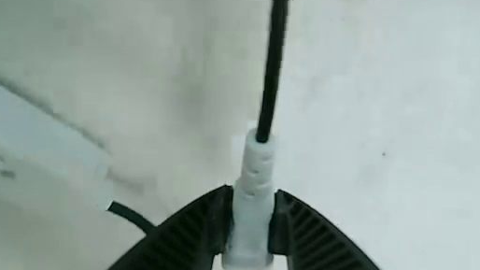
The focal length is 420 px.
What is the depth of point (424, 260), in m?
0.186
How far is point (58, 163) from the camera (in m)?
0.132
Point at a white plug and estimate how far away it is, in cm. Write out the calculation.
Pixel: (247, 257)
Endpoints: (232, 200), (274, 207)
Size in pixels = sqrt((274 - 232)^2 + (207 - 200)^2) = 43 px
Physical size ≈ 1.3 cm
Distance from the camera = focal length * physical size / size in pixels = 420 * 1.3 / 43 = 12.7 cm
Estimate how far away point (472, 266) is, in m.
0.188
